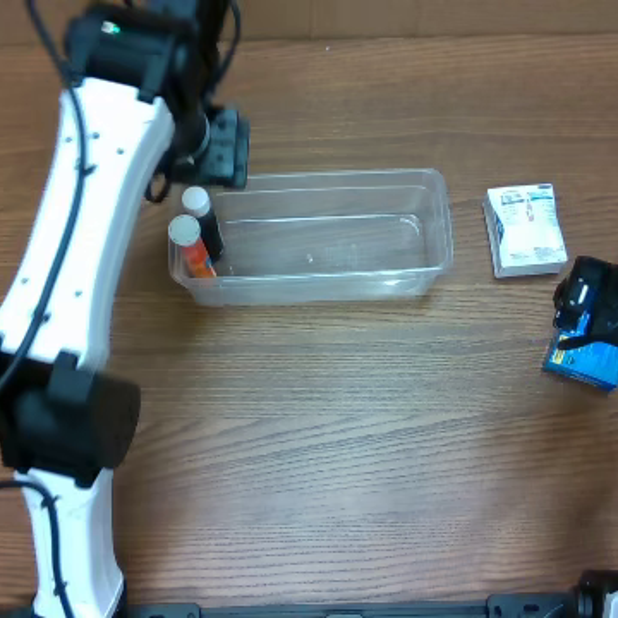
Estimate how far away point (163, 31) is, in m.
0.496
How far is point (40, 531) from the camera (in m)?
0.591
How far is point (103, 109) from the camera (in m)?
0.490
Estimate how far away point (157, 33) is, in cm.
49.6
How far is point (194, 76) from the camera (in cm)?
53.0
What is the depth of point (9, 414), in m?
0.520
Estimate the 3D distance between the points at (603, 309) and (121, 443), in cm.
40.7
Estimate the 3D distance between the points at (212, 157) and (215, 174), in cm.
1.6
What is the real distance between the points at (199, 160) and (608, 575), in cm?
51.7
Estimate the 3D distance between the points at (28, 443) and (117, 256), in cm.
14.0
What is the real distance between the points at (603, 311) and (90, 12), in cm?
46.1
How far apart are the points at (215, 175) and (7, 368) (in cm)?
24.7
